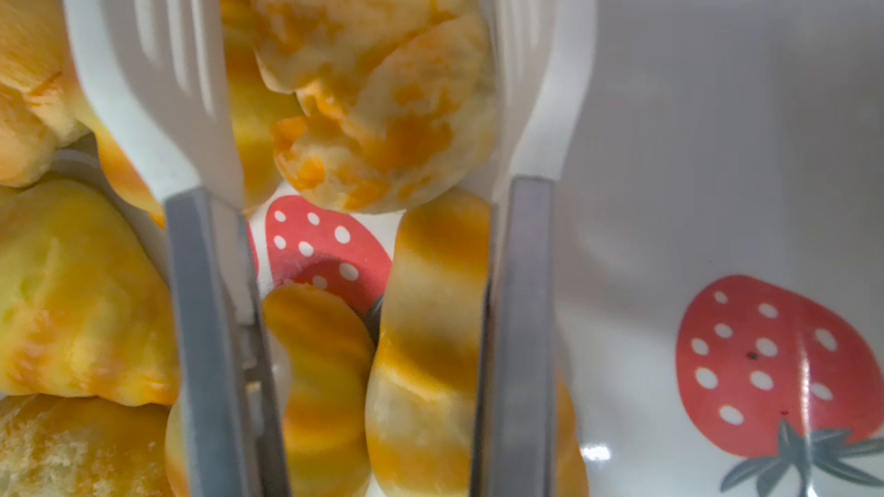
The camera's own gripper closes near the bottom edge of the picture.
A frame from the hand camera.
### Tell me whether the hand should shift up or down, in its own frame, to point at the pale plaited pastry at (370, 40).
up

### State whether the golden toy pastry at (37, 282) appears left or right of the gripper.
left

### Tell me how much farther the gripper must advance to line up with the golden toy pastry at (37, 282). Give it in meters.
~0.064 m

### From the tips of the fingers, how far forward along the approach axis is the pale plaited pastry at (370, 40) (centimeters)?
~5.0 cm

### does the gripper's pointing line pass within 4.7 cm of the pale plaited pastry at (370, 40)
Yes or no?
no

